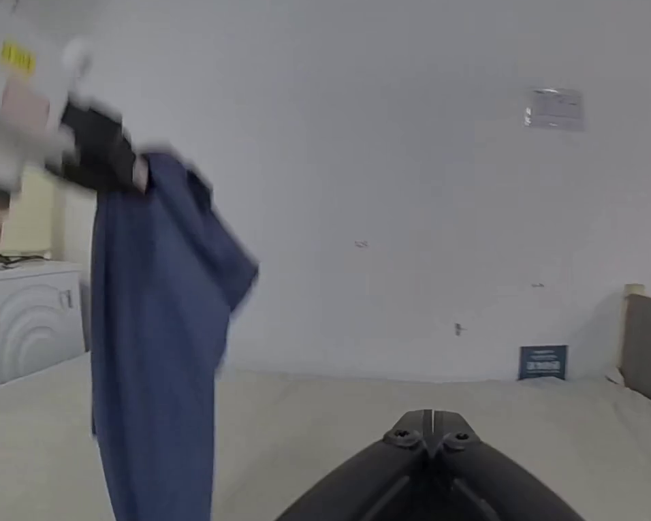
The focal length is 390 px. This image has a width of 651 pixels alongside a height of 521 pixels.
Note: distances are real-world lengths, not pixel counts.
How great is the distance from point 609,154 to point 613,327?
0.631 metres

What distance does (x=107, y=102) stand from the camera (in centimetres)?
163.6

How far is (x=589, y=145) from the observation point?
108.3 centimetres

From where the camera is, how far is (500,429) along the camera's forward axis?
0.814 meters

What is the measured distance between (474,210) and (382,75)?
0.587 meters

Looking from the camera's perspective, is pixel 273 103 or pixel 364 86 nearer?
pixel 364 86

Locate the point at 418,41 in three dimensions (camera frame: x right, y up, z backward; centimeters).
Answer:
(29.8, 79.6, -123.3)

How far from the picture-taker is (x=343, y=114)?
1318 millimetres

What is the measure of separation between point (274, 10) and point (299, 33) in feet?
0.585

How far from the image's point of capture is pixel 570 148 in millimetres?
1104

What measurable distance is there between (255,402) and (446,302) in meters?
0.691

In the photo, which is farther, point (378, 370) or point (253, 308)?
point (253, 308)

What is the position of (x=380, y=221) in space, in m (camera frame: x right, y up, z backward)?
(0.183, 0.131, -1.296)

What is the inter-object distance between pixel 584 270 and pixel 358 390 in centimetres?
86.4

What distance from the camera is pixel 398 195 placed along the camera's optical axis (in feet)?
4.189

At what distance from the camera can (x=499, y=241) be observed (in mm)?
1189

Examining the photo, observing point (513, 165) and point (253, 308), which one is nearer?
point (513, 165)

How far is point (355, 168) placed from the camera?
51.69 inches

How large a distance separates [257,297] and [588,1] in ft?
5.685

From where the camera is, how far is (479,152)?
1195mm

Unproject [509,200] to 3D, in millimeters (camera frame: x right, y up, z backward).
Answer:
(607, 203, -1174)
